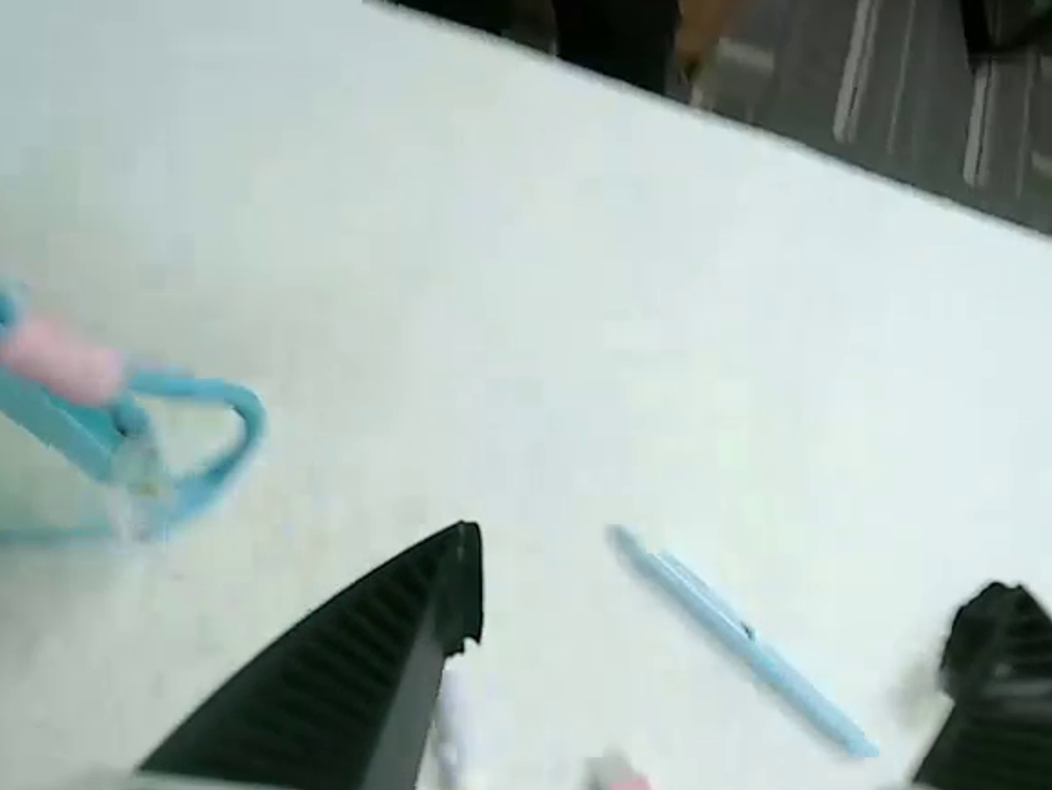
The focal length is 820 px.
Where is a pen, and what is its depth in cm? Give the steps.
Pixel: (741, 638)
Edges: (615, 526), (873, 756)
Apparent span = √((873 − 615)² + (756 − 526)²) = 346 px
True span ≈ 13.8 cm
Depth = focal length × true span ÷ apparent span = 820 × 13.8 ÷ 346 = 32.7 cm
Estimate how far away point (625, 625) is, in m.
0.332
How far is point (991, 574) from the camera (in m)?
0.365
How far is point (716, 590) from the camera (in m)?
0.343
